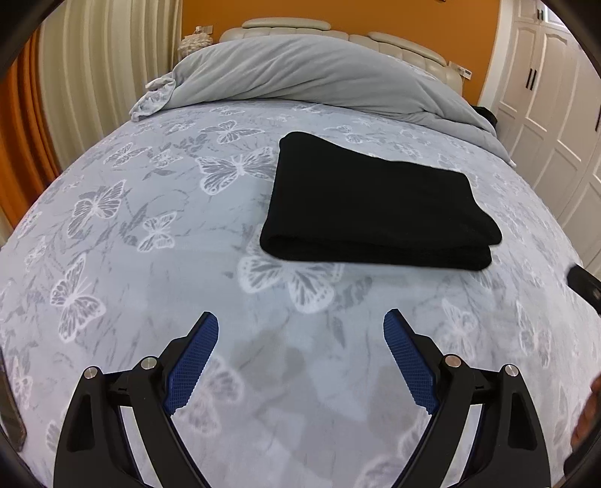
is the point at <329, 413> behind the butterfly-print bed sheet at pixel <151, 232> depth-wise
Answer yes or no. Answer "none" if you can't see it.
no
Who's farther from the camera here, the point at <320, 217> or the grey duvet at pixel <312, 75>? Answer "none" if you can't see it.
grey duvet at pixel <312, 75>
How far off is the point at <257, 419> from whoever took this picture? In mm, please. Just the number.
138
